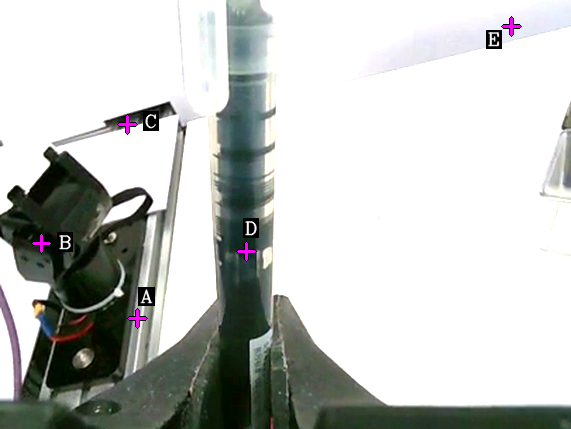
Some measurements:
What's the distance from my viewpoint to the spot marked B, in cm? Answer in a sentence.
The spot marked B lies at roughly 42cm from the camera.
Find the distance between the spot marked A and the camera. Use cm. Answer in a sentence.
From the lens, the spot marked A is about 49cm away.
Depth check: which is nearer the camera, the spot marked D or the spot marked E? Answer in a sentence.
In the depth comparison of the spot marked D and the spot marked E, the closer one is the spot marked D.
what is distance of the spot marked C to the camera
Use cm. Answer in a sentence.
Looking through the camera, the spot marked C is about 77cm away.
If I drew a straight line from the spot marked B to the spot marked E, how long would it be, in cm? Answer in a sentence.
The spot marked E lies at a distance from the spot marked B of about 61cm.
